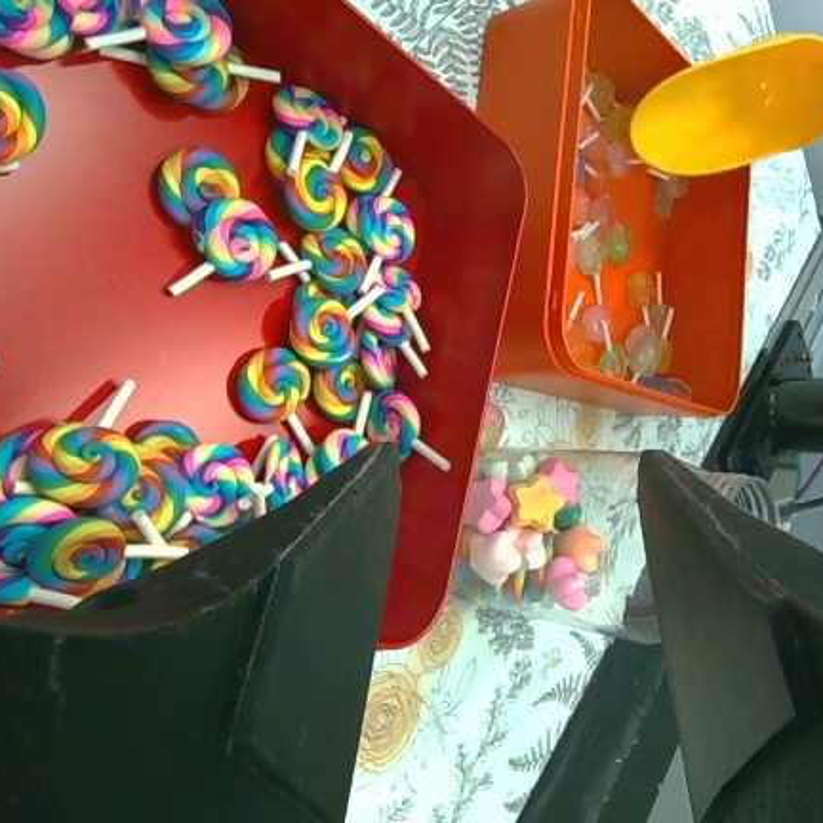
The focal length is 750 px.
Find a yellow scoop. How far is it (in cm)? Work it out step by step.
Pixel: (770, 98)
Edges: (748, 48), (786, 152)
Size in the image = sqrt((786 - 748)**2 + (152 - 48)**2) = 111 px
Actual size ~ 5.8 cm
Depth = focal length * actual size / size in the image = 750 * 5.8 / 111 = 39.2 cm
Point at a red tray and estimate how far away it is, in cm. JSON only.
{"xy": [67, 256], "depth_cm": 21.1}
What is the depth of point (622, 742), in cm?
44.2
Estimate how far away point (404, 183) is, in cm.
30.9
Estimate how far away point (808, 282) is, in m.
0.718
